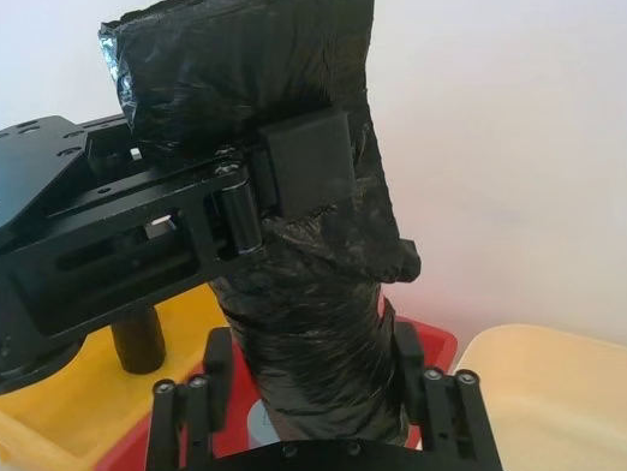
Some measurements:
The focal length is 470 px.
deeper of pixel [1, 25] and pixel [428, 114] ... Pixel [1, 25]
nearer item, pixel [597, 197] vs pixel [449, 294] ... Pixel [597, 197]
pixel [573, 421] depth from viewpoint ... 40.7 centimetres
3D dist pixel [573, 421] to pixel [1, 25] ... 85.5 centimetres
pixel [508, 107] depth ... 37.6 centimetres
